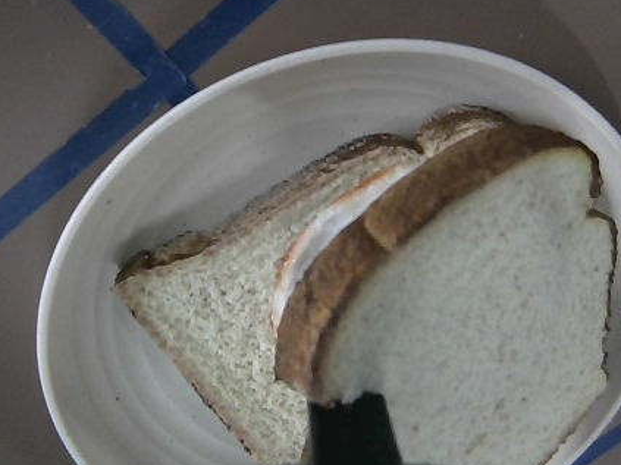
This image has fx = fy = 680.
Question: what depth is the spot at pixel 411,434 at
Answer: Roughly 19.1 cm.

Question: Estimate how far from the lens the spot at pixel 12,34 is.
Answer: Roughly 18.2 cm.

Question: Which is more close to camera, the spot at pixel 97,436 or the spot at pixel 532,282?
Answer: The spot at pixel 532,282.

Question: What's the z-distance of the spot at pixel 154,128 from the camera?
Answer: Roughly 17.7 cm.

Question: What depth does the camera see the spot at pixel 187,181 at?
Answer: Roughly 20.2 cm.

